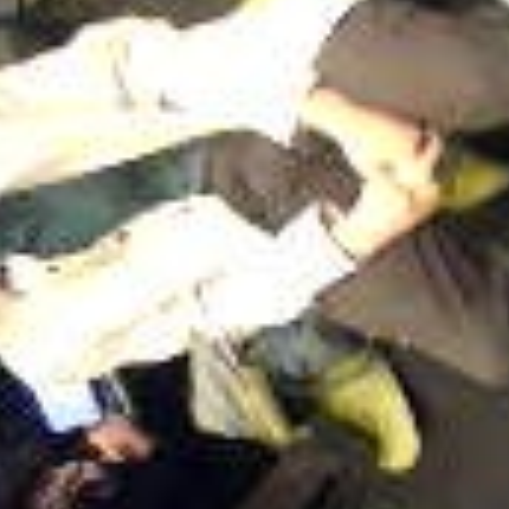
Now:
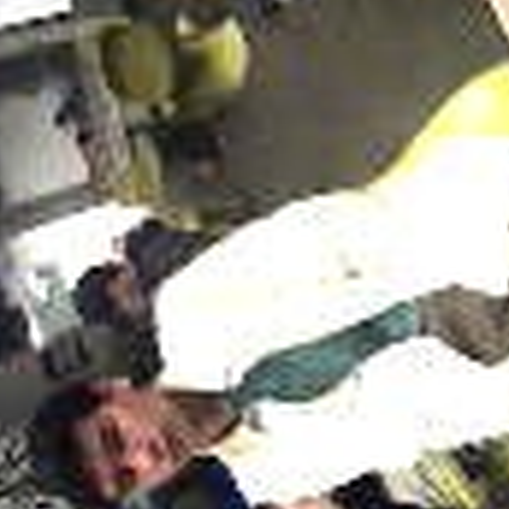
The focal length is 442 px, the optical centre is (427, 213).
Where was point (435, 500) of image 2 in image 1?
[240, 429]
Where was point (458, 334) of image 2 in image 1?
[242, 191]
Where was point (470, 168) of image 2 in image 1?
[281, 0]
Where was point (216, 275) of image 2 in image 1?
out of view
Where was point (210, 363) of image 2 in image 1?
out of view
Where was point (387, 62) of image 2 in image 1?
out of view
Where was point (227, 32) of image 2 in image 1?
out of view
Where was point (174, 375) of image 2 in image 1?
out of view
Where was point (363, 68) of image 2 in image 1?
out of view
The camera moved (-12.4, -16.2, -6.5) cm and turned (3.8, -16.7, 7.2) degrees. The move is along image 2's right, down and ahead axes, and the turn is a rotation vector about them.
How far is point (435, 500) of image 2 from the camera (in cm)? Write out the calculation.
Match in image 1: (240, 429)
Lens distortion: too large to triangulate
Depth by eye ~ 114.7 cm
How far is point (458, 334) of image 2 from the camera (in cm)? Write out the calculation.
Match in image 1: (242, 191)
Lens distortion: too large to triangulate
Depth by eye ~ 69.8 cm
